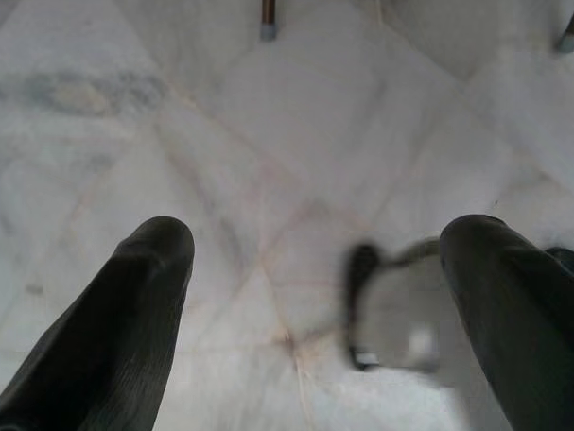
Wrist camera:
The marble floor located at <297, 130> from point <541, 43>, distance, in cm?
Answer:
38.4 cm.
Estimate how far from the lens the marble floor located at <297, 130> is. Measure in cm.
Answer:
59.6 cm.
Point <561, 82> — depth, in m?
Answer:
0.561 m.
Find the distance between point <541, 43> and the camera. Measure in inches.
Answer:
22.1 in.
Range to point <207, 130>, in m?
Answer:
0.609 m.
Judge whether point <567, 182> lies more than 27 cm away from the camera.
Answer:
Yes.
